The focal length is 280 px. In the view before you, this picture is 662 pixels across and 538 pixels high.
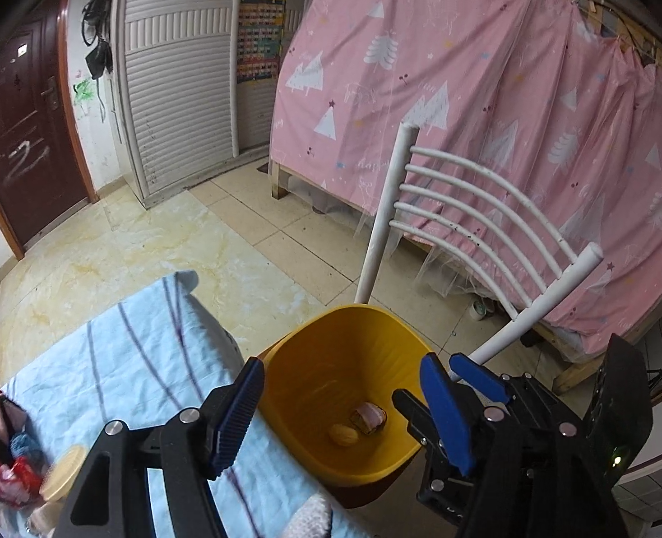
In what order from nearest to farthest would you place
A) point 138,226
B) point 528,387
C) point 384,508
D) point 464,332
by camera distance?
point 528,387, point 384,508, point 464,332, point 138,226

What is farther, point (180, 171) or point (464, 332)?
point (180, 171)

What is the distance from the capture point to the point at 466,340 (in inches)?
44.00

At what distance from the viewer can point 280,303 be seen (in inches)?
45.58

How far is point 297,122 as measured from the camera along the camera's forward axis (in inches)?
48.50

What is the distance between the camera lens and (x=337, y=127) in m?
1.130

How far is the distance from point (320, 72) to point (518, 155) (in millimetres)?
917

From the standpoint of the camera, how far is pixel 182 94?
1.241 metres

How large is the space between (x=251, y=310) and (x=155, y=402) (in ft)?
3.190

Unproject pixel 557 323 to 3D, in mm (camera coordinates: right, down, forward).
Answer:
(881, 192, 797)

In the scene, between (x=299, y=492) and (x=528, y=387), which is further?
(x=528, y=387)

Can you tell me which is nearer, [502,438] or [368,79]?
[502,438]

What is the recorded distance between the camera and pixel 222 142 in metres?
1.696

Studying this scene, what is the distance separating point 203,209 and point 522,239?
1.678 meters

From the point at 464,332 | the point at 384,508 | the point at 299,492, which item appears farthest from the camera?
the point at 464,332

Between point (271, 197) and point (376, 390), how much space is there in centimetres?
144.1

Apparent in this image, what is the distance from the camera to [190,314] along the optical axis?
0.742ft

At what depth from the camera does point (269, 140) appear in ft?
6.761

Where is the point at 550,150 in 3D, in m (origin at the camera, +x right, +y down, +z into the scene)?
(0.797, -0.459, 0.712)

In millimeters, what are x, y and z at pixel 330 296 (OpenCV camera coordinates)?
(-4, 121, 1213)

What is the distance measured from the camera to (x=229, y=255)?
1.313 metres

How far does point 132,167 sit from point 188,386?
1.705 meters

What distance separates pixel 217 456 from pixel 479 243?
1.460 feet
